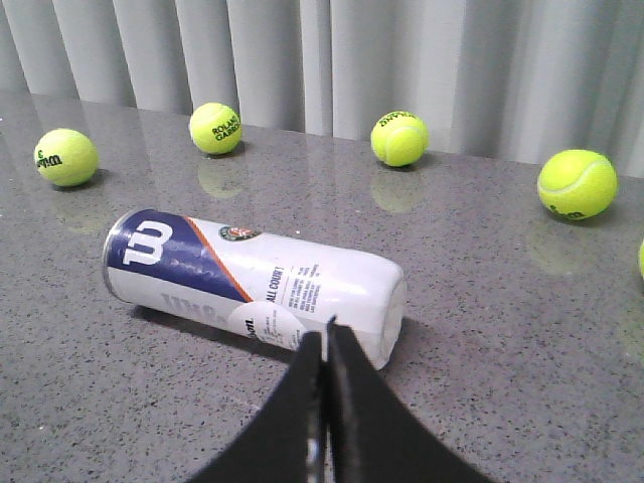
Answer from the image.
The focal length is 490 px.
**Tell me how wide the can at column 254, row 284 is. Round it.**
Best guess: 7 cm.

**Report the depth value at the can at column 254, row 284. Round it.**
Depth: 31 cm.

